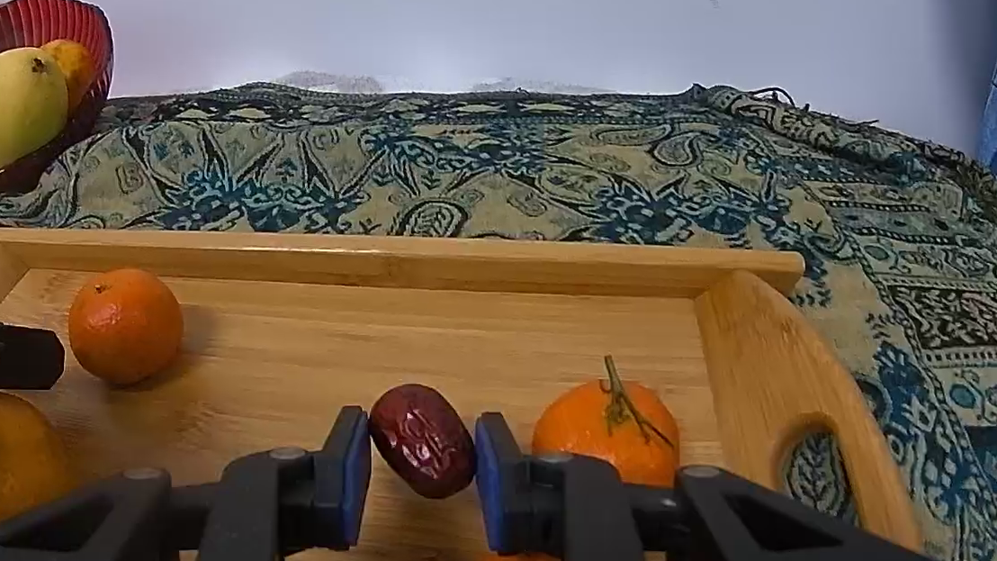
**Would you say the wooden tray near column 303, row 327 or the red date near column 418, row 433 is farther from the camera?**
the wooden tray

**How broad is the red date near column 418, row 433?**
1.8 cm

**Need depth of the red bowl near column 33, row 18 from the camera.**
46.2 cm

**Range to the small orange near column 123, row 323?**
20.6 cm

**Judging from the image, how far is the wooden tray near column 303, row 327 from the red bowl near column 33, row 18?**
42.4 cm

